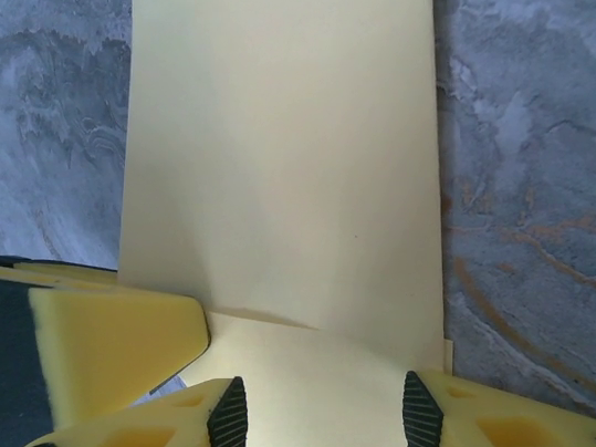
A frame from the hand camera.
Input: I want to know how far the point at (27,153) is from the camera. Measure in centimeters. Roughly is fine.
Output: 29 centimeters.
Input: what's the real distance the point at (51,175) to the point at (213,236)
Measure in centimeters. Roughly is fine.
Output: 19 centimeters.
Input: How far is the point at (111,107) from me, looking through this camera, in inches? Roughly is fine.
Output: 7 inches.
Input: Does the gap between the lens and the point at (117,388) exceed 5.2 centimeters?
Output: Yes.
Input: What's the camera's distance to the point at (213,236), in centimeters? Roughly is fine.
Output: 13 centimeters.
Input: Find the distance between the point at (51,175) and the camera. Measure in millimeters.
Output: 265 millimeters.
